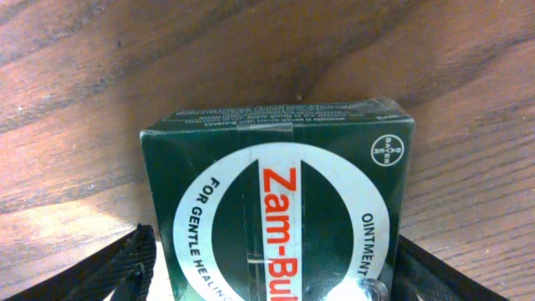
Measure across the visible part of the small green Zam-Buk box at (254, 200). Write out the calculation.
Actual size ≈ 6.2 cm
Edge pixels: (153, 201), (401, 199)
Size in the image = √((401 - 153)² + (201 - 199)²) = 248 px
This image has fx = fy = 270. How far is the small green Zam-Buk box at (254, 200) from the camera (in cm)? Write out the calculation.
Distance from the camera = focal length · actual size / size in the image = 270 · 6.2 / 248 = 6.8 cm
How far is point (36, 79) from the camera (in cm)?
8.6
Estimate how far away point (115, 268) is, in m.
0.071
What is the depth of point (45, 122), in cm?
9.0
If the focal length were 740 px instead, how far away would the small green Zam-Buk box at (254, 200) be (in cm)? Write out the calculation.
Distance from the camera = focal length · actual size / size in the image = 740 · 6.2 / 248 = 18.5 cm
